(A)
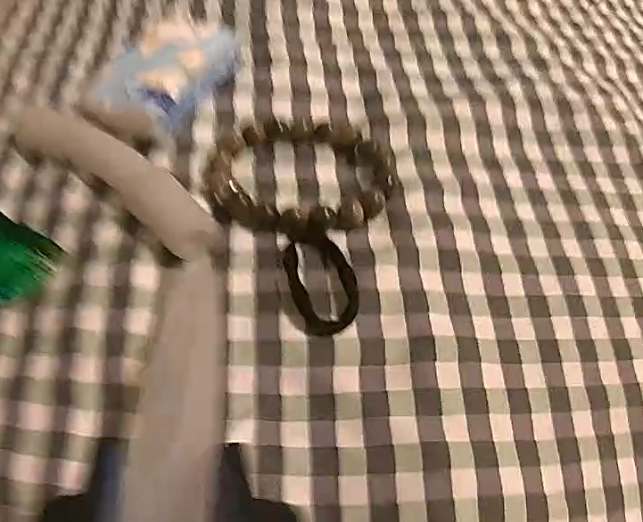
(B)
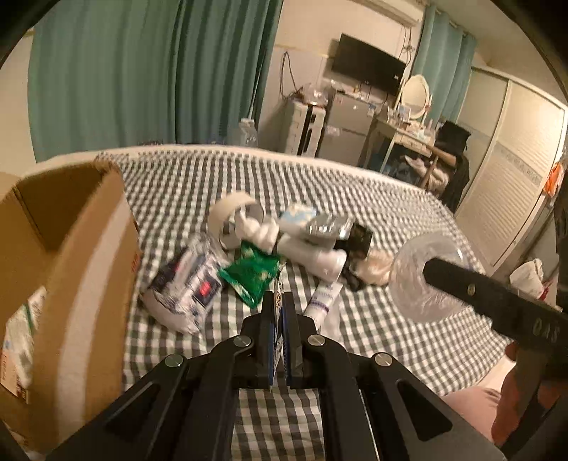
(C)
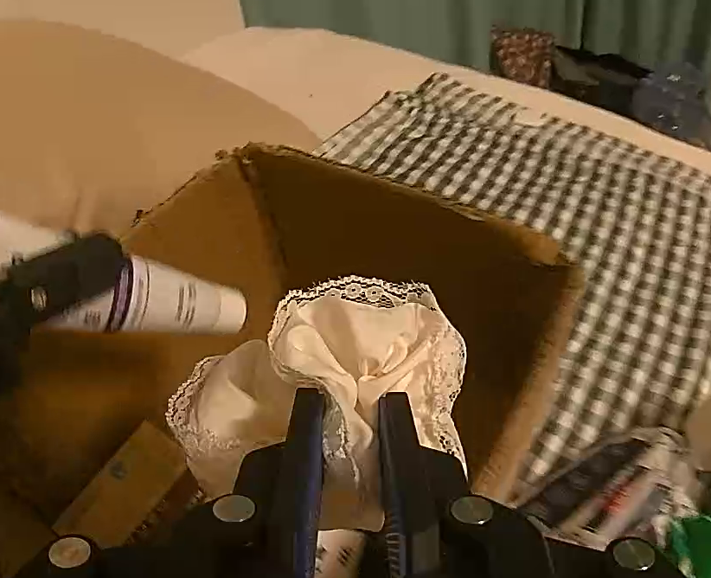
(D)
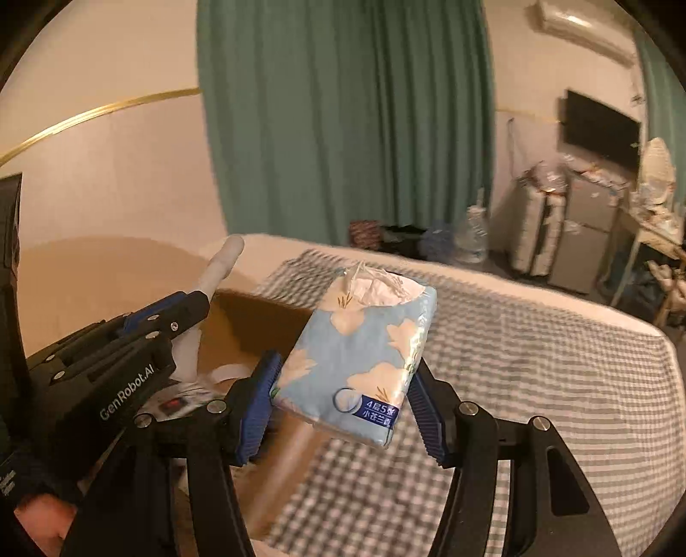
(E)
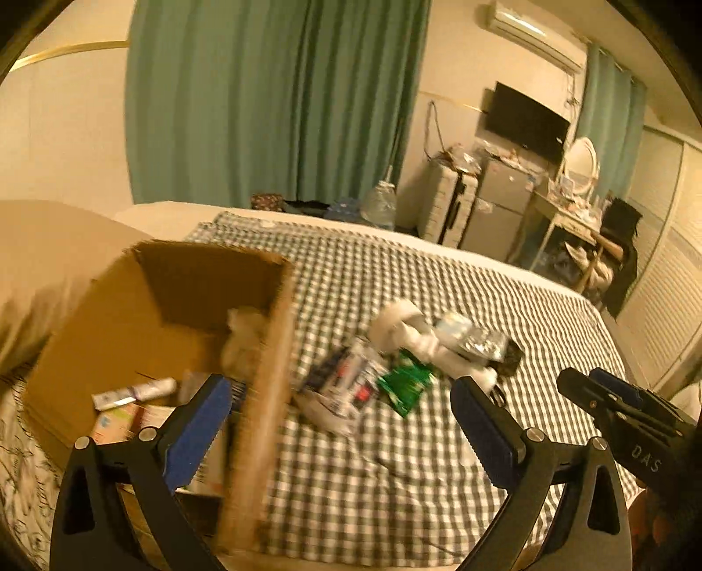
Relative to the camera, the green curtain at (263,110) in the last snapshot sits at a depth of 1368 millimetres.
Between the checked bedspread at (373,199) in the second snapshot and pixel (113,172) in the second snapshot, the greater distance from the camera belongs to the checked bedspread at (373,199) in the second snapshot.
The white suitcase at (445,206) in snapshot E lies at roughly 1612 millimetres from the camera.
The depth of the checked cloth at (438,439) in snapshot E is 288 millimetres.
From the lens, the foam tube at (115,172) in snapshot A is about 222 millimetres away.
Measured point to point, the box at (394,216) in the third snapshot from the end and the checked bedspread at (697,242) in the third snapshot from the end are 308 millimetres apart.
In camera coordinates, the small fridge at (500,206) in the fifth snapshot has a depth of 1524 millimetres.
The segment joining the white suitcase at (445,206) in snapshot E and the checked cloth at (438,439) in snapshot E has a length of 1646 millimetres.
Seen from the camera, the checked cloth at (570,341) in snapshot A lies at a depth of 207 millimetres.
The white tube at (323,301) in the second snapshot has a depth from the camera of 281 millimetres.
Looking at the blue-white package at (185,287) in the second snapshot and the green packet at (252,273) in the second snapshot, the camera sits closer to the blue-white package.
